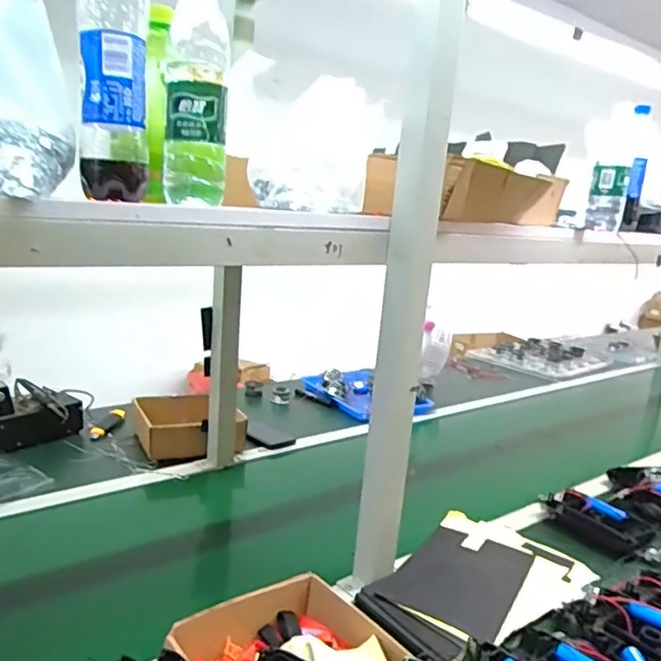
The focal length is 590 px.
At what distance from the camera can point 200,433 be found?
115.4cm

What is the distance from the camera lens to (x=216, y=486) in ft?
3.805

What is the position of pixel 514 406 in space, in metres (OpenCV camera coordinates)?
(0.560, 0.236, 1.845)

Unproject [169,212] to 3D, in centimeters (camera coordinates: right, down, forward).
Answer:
(-15.7, -11.4, 56.3)

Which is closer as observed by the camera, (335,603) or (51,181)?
(51,181)

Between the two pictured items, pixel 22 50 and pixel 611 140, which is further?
pixel 611 140

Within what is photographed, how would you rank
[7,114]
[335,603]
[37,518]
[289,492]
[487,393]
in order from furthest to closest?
[487,393]
[289,492]
[37,518]
[335,603]
[7,114]

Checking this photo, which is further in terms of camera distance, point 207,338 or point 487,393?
point 487,393

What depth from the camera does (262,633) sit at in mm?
657

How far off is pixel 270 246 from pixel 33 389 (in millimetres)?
857

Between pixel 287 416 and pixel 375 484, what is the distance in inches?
31.35

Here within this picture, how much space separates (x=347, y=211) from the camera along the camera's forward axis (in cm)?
72.1

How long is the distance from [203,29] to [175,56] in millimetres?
38

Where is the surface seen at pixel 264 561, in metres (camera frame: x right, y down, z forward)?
(-0.124, 0.434, 1.080)

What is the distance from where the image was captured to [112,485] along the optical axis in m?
1.027

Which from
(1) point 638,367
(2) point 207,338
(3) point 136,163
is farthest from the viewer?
(1) point 638,367

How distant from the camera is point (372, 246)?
71.3 centimetres

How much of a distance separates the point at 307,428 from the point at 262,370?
1.257 meters

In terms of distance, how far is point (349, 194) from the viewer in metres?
0.744

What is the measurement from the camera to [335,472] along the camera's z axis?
1204 millimetres

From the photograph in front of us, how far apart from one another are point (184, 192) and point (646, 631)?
745mm

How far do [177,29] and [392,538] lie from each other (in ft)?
2.182

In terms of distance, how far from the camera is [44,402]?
3.917ft
